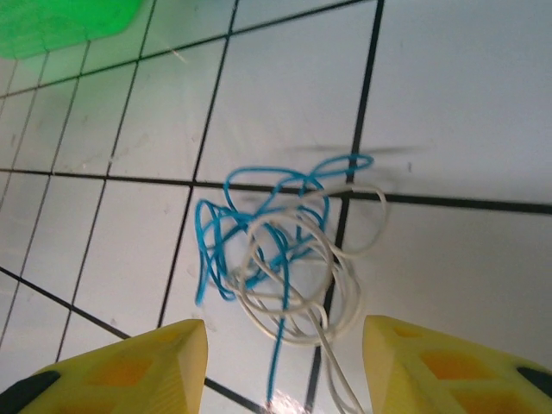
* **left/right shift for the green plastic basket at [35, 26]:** Left: 21.8 cm.
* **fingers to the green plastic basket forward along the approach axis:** 27.6 cm.
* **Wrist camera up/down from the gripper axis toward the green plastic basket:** Up.
